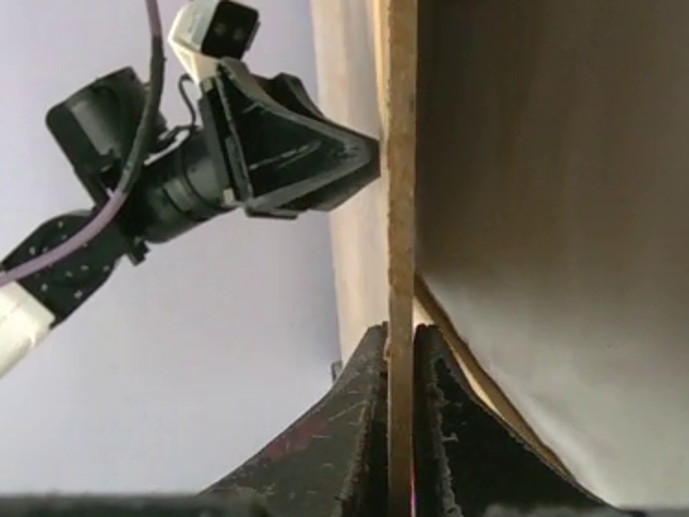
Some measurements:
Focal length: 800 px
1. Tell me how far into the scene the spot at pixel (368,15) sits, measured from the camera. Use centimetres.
55.0
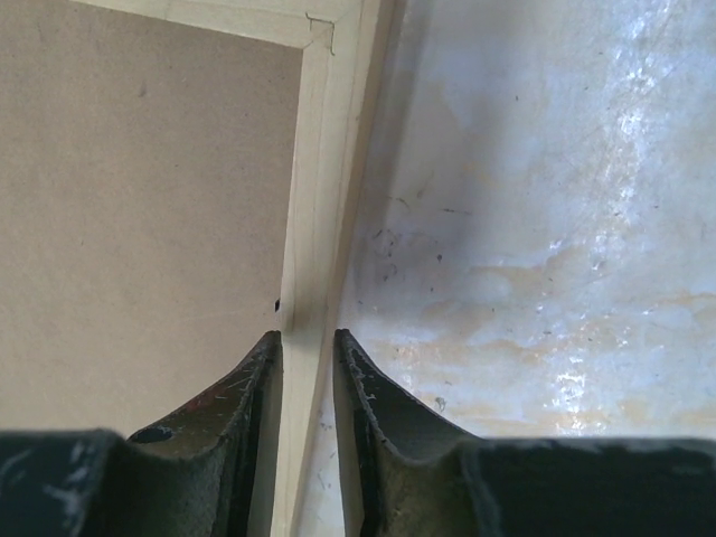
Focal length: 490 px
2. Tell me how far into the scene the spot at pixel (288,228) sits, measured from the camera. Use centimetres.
14.8
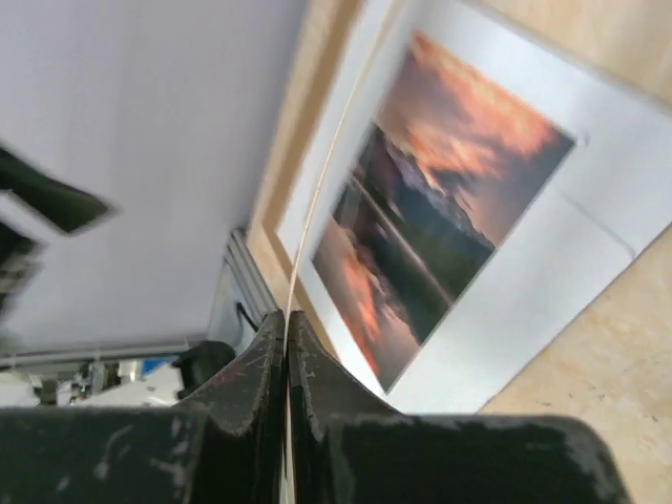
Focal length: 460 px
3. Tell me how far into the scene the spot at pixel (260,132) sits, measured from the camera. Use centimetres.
74.6
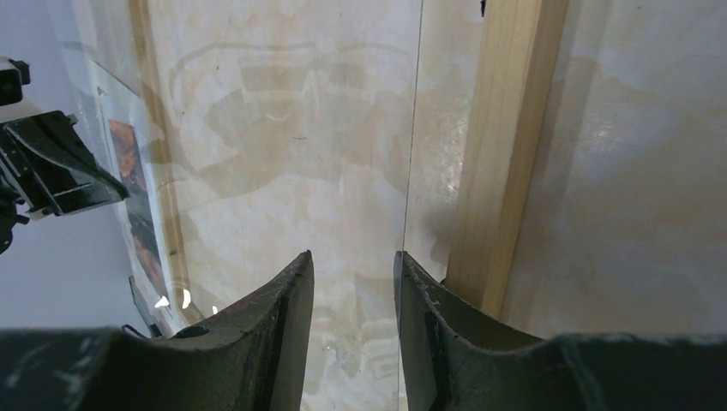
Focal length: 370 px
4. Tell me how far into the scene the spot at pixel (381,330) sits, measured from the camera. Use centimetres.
18.7
